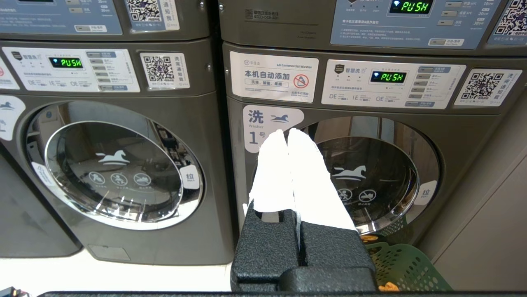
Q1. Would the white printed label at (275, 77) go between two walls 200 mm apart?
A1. yes

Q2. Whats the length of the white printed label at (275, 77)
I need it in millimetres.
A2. 189 mm

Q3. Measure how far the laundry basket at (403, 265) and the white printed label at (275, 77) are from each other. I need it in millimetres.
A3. 887 mm

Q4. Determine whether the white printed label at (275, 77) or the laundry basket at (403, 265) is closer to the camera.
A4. the white printed label

